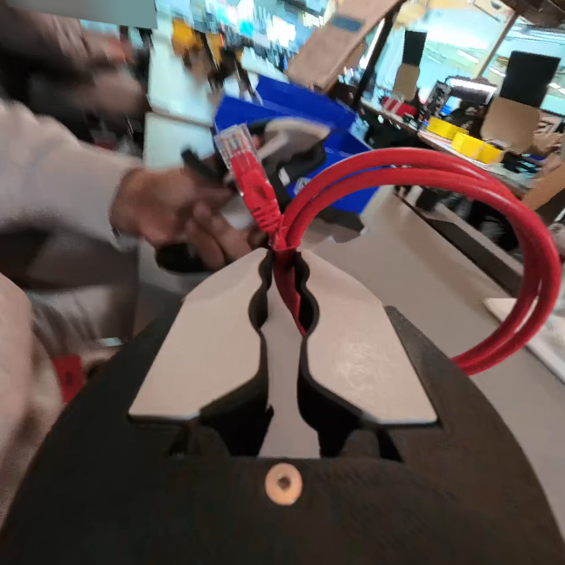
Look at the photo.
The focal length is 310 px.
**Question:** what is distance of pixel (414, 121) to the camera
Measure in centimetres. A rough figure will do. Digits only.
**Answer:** 249

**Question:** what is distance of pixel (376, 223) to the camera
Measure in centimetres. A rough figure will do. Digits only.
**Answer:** 59

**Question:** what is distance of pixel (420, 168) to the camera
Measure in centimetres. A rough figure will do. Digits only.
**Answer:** 11

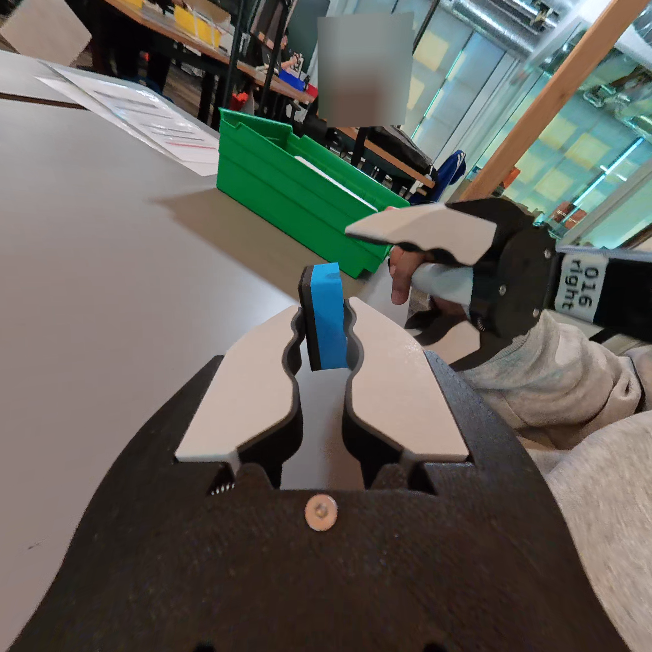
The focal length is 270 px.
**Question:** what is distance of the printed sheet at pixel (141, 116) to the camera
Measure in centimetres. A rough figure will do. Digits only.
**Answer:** 49

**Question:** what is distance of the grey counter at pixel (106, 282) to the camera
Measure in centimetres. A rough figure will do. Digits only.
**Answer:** 22

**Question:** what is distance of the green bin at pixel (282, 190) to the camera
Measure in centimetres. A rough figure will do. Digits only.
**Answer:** 39

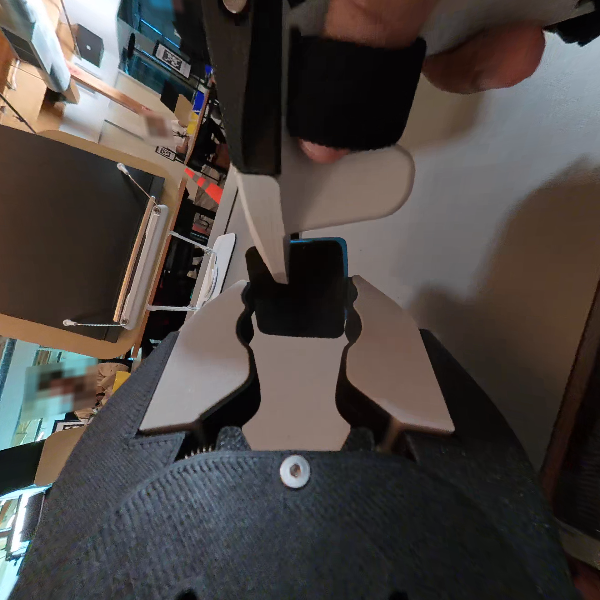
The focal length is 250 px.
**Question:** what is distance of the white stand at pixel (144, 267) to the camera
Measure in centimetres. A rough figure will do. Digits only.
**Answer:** 41

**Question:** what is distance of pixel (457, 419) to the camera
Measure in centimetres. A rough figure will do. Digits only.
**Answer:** 6

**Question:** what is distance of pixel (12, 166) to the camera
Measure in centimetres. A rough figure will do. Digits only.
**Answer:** 40

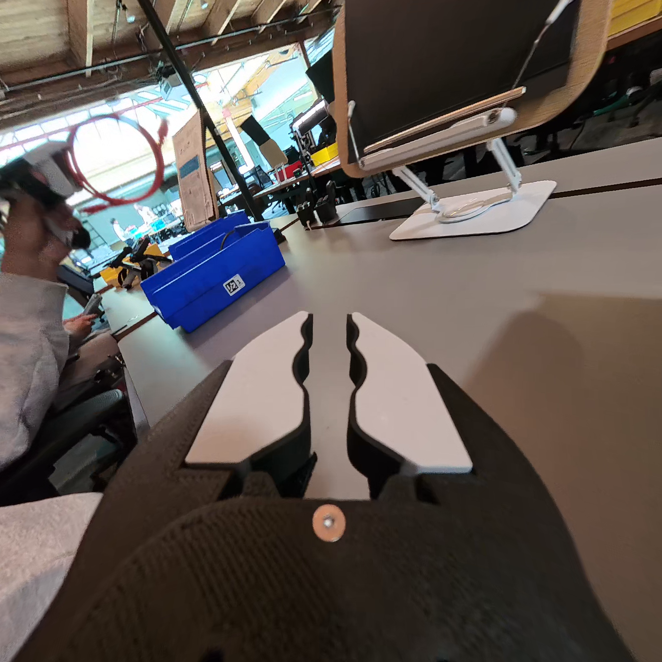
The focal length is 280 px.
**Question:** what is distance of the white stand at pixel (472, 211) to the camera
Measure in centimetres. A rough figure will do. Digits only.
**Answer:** 45

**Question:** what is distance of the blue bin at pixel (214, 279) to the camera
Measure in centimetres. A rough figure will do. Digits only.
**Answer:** 56

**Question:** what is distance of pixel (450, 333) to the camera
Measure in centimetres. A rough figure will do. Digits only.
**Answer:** 28

